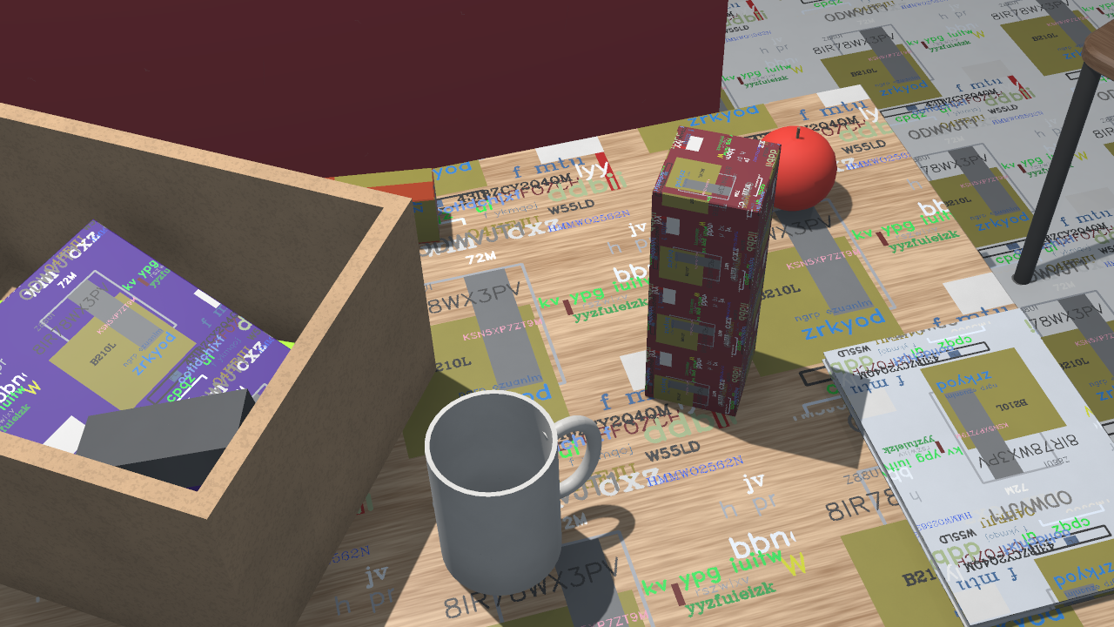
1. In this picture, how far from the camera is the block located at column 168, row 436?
78.5 cm.
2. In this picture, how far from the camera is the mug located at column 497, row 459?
86.4 cm.
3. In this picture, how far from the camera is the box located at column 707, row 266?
83.7 cm.
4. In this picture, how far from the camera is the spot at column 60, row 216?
97.8 cm.
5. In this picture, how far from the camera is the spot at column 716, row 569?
85.2 cm.
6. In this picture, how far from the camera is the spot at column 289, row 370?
75.2 cm.
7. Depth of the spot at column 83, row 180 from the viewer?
93.6 cm.
